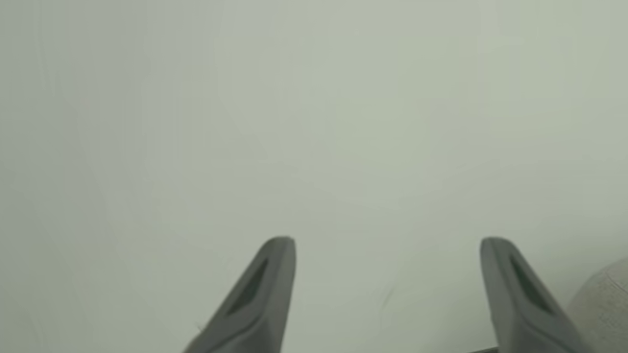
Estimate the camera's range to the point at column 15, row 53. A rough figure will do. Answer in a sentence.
The depth is 55cm.
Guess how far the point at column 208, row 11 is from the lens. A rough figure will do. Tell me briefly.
Maybe 56cm.
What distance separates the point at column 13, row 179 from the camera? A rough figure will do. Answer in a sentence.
I'd estimate 58cm.
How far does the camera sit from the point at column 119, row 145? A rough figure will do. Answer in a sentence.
The point at column 119, row 145 sits about 59cm away.
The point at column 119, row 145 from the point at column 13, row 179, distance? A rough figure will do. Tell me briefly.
12cm
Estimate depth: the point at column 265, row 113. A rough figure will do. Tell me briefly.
About 61cm from the camera.
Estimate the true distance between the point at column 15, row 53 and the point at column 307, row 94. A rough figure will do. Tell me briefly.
Around 31cm, point to point.
